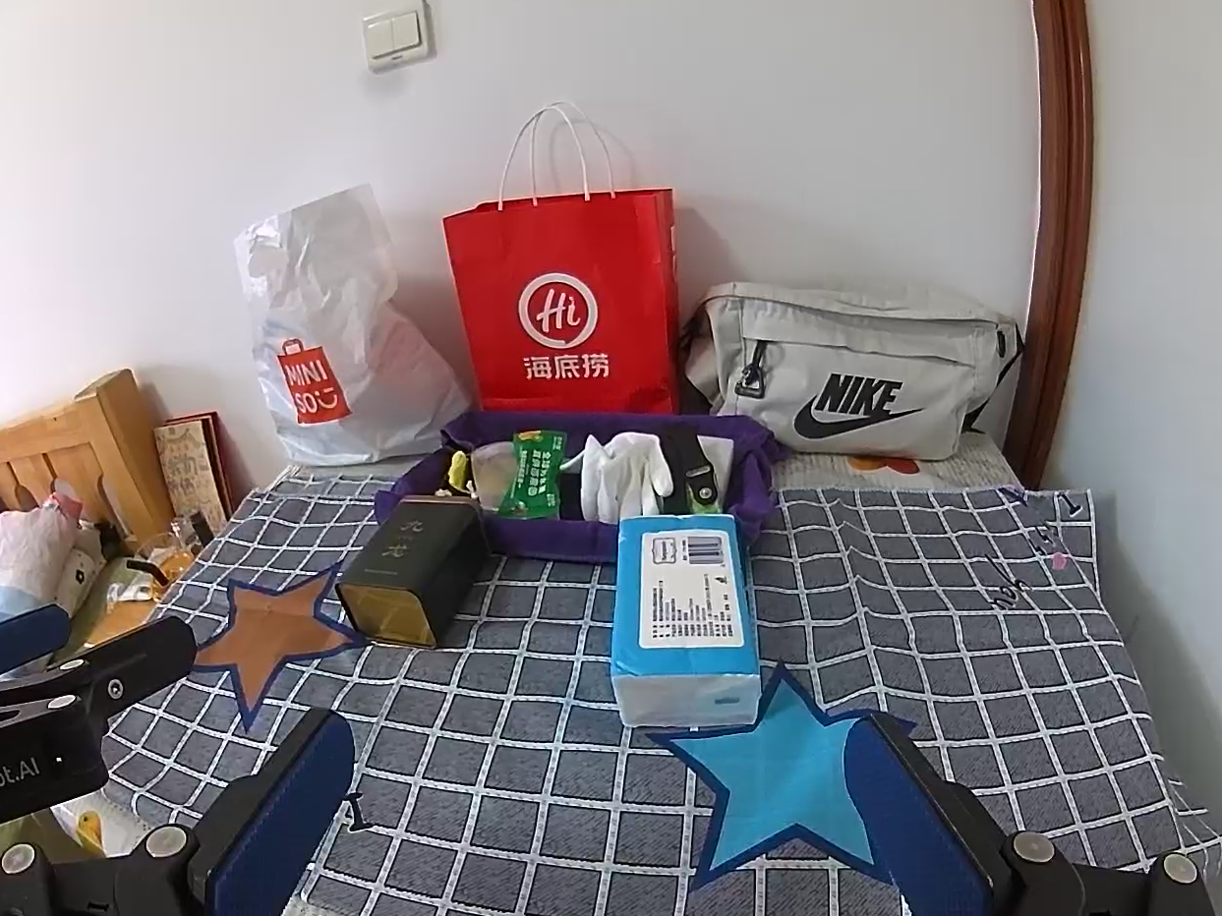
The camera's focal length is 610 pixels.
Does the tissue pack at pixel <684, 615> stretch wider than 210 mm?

no

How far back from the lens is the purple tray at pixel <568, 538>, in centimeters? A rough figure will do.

50 cm

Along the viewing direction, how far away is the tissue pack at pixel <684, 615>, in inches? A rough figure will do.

15 in

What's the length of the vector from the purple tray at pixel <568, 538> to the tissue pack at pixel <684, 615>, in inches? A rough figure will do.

6 in

